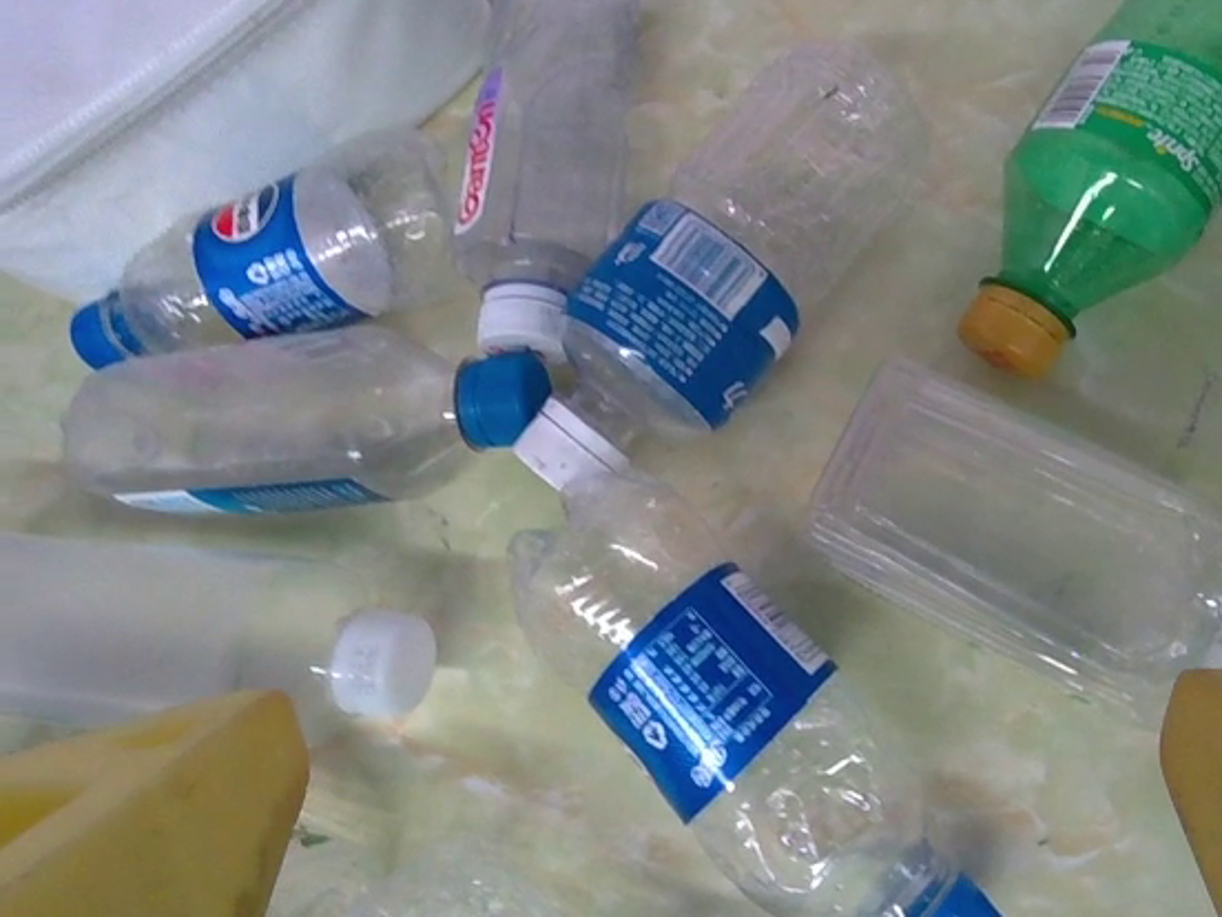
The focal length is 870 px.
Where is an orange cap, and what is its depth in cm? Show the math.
Location: (1017, 328)
Edge pixels: (972, 306), (1054, 357)
Span in pixels = sqrt((1054 - 972)**2 + (357 - 306)**2) = 97 px
Real span ~ 2.8 cm
Distance from the camera = focal length * real span / span in pixels = 870 * 2.8 / 97 = 25.1 cm
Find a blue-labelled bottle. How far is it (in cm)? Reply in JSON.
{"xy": [720, 707], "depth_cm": 20.9}
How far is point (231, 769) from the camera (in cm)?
8.2
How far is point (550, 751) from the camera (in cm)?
27.0
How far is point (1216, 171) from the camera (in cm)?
23.9
